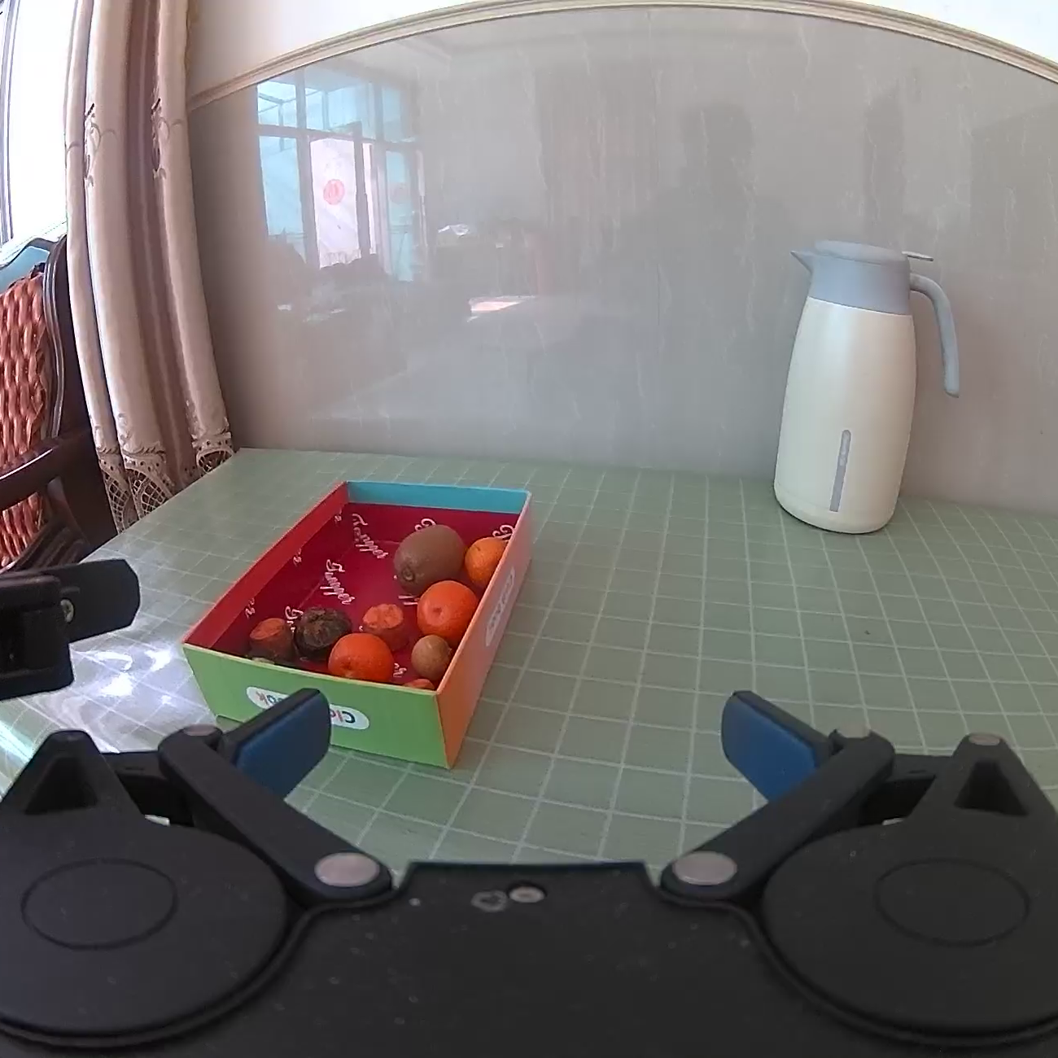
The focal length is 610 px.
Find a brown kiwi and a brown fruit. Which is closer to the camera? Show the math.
Brown kiwi: pixel (430, 556), depth ≈ 41.7 cm
Brown fruit: pixel (430, 655), depth ≈ 34.9 cm
Depths: 34.9 < 41.7
Closer: brown fruit
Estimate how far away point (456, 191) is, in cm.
57.2
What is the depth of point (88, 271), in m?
0.565
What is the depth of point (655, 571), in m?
0.465
